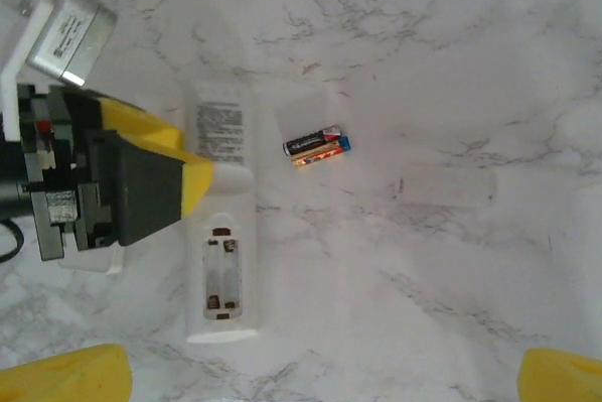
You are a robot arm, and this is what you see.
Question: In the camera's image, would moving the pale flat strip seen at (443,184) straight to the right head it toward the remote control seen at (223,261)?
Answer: no

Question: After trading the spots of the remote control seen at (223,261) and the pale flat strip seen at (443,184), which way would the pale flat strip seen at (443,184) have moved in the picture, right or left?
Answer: left

